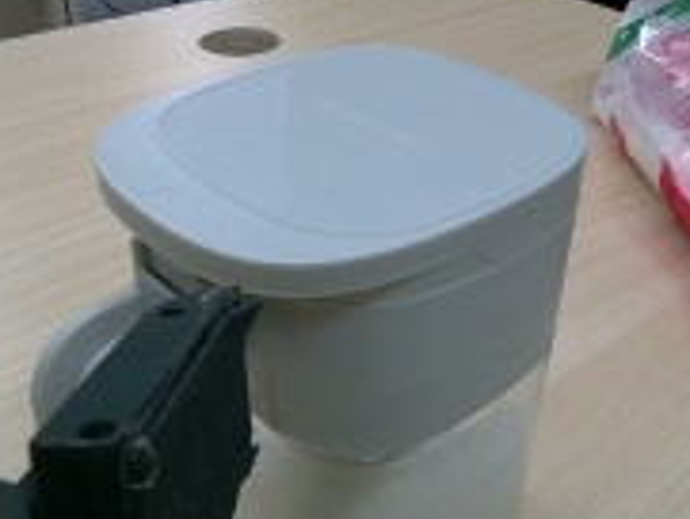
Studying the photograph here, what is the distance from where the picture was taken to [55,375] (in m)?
0.14

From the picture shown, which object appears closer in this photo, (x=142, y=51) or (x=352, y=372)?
(x=352, y=372)

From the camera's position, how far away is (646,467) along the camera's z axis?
0.780 feet

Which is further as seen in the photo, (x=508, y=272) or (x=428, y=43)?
(x=428, y=43)

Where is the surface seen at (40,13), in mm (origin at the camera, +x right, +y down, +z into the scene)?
(-595, -484, 1712)

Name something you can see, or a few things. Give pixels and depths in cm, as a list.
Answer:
- canister [360,295]: 13.5 cm

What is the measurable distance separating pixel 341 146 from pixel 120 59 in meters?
0.38

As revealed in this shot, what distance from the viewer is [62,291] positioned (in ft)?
1.01

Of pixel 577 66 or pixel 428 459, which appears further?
pixel 577 66

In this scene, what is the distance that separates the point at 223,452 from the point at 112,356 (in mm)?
17

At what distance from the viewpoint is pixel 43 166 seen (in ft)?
1.27

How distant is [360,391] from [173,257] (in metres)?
0.04

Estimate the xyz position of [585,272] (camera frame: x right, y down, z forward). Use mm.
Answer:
(96, 5, 320)

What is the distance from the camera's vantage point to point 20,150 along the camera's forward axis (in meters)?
0.40

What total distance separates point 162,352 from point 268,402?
6.8 centimetres

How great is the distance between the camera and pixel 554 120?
0.16 meters

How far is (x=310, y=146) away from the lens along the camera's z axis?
155 millimetres

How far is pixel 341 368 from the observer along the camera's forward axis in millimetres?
142
